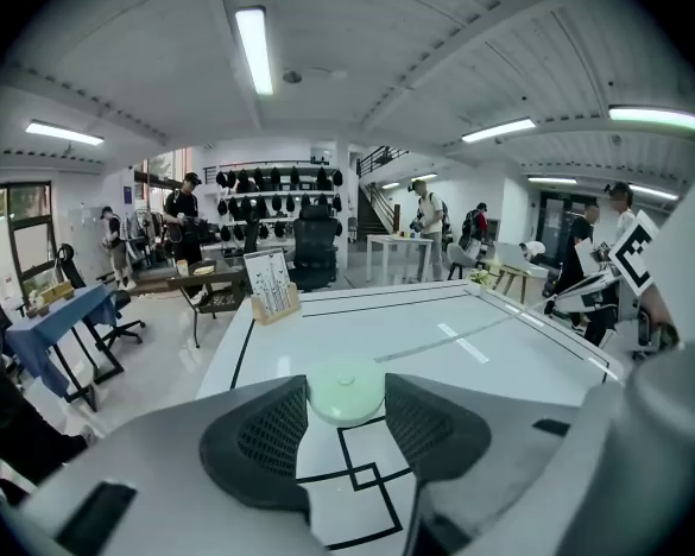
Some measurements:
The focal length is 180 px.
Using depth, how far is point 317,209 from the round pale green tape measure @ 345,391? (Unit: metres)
1.985
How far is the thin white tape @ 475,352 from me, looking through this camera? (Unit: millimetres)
265
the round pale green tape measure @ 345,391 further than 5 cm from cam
Yes.
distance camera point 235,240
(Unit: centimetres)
264.7
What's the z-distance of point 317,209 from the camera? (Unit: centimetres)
187.8
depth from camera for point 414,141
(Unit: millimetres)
3402
